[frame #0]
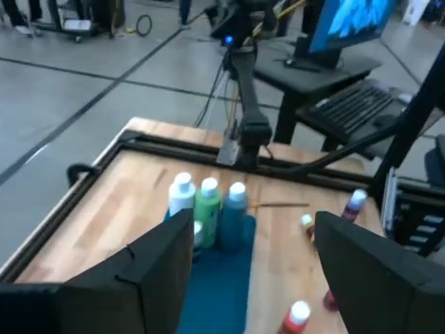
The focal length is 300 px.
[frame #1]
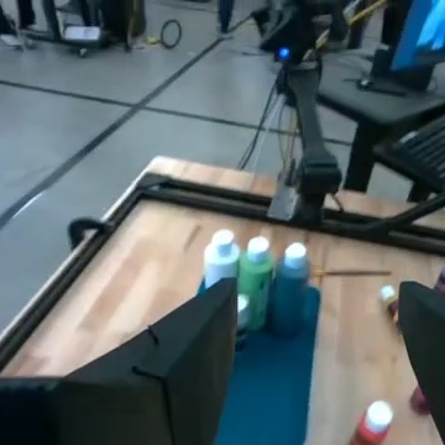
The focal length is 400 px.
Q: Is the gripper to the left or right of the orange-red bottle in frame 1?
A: Left.
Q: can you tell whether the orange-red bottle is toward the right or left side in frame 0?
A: Right.
